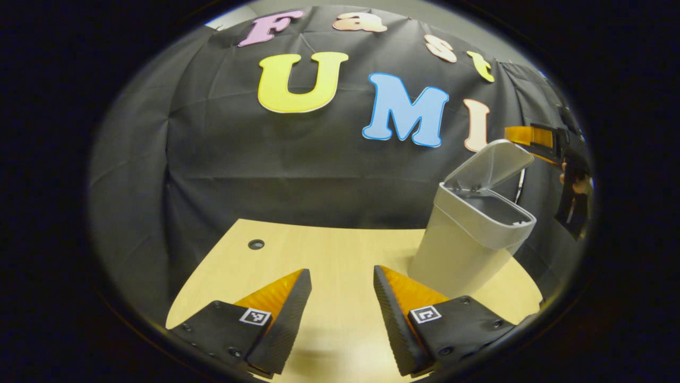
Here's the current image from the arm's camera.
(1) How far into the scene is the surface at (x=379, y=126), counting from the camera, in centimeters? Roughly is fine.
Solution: About 51 cm.
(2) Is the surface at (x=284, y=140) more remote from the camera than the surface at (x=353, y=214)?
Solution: No.
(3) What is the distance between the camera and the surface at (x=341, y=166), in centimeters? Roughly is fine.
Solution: About 57 cm.
